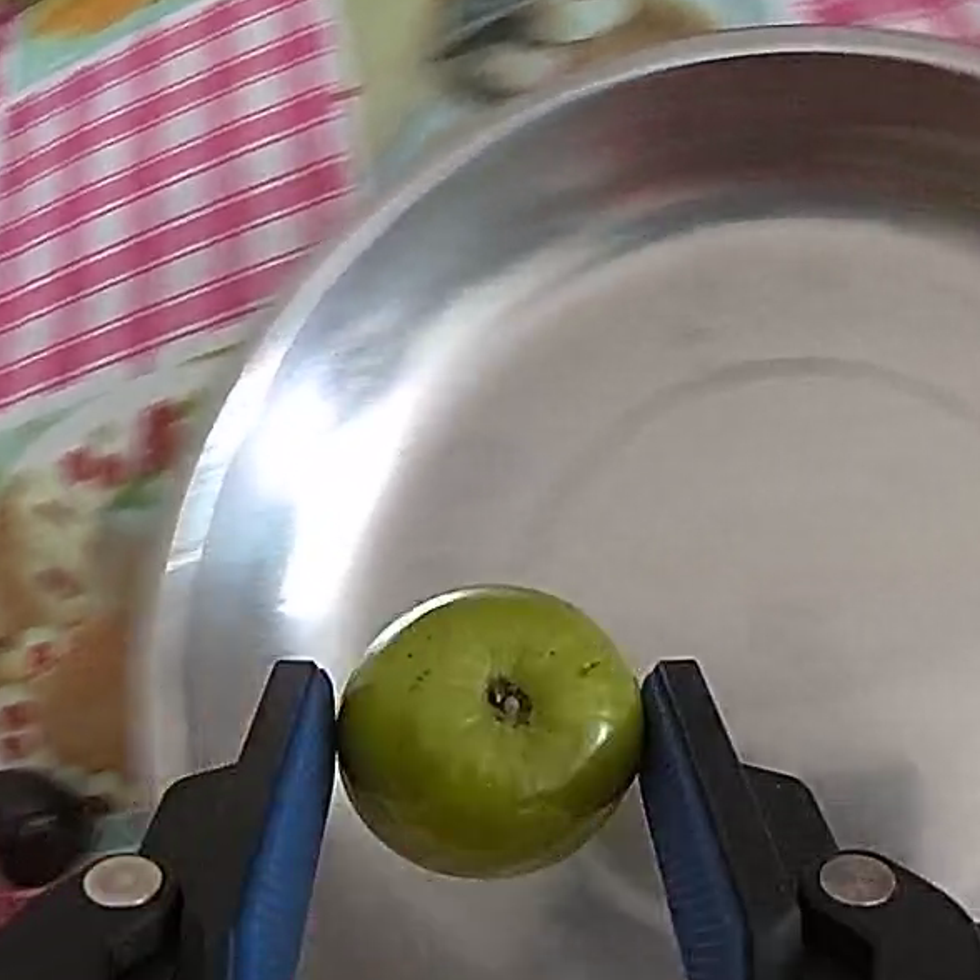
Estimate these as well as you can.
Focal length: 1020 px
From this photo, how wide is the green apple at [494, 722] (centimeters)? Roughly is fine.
3 cm
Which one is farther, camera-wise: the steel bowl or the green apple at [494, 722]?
the steel bowl
